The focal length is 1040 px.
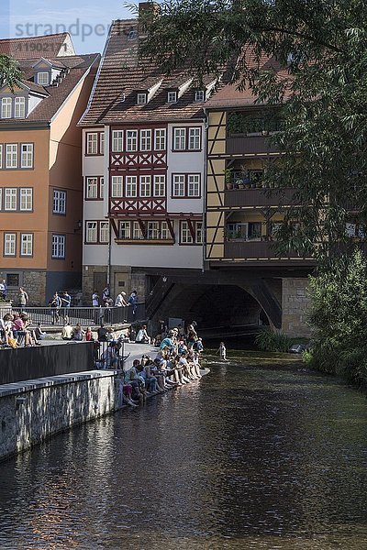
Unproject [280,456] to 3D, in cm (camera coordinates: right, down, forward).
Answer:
(179, 336, 1911)

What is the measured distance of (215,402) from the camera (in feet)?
88.0

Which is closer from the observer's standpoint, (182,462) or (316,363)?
(182,462)

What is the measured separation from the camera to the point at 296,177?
646 inches

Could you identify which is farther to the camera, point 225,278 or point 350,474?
point 225,278

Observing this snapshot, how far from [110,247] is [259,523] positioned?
121 ft

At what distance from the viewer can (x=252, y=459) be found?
18.8 meters

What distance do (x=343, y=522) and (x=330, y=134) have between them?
5.58 m

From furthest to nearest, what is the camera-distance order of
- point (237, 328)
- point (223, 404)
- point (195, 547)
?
1. point (237, 328)
2. point (223, 404)
3. point (195, 547)

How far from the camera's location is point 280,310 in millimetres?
46312

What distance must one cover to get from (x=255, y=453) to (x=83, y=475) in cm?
396

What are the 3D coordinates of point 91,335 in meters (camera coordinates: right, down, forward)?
(-3.30, 2.18, 37.03)

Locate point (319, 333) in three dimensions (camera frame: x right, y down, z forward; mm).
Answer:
(4761, 2036, 36188)

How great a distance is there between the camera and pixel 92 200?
51.0 meters

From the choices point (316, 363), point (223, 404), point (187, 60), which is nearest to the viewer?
point (187, 60)

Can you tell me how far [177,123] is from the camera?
1919 inches

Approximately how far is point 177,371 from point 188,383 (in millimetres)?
663

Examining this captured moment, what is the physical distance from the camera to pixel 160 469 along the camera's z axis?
17.5m

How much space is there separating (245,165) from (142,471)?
30.4 m

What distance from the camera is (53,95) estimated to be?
51594mm

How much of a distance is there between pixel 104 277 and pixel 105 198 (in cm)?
385

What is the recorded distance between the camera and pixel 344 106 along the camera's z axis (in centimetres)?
1518

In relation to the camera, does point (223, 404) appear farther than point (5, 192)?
No
